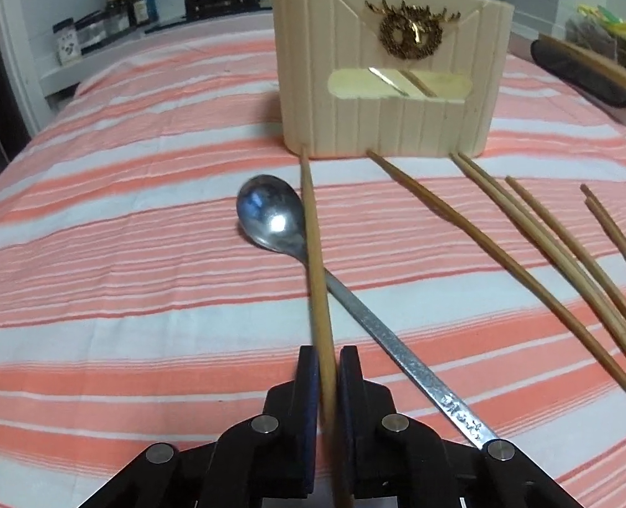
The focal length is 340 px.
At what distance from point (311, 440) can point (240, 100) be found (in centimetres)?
32.6

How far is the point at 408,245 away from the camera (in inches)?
6.80

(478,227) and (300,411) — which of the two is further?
(478,227)

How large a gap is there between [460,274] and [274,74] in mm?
340

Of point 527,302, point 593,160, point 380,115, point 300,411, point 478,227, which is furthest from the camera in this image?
point 593,160

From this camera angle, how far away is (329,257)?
0.17 metres

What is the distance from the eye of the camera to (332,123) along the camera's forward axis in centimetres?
21.4

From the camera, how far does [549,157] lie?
239 millimetres

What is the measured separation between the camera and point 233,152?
0.812ft

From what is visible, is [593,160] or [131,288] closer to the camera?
[131,288]

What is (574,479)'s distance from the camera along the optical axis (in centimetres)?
8.2

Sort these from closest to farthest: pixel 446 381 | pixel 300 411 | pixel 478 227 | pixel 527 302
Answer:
pixel 300 411 → pixel 446 381 → pixel 527 302 → pixel 478 227

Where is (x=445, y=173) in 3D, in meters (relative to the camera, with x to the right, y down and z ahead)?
(0.090, -0.056, 0.217)

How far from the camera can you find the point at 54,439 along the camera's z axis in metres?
0.10

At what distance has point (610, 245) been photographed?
0.17 metres

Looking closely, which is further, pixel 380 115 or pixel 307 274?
pixel 380 115

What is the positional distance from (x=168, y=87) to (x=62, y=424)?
418 mm

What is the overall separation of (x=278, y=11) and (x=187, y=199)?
0.435 ft

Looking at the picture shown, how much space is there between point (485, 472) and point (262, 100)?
34.0 cm

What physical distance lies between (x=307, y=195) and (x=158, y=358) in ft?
0.39

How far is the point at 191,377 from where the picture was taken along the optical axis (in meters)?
0.13

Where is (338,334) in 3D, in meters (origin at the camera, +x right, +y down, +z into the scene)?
(0.010, 0.034, 0.140)

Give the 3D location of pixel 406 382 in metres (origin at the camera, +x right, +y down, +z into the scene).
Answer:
(0.036, 0.050, 0.123)
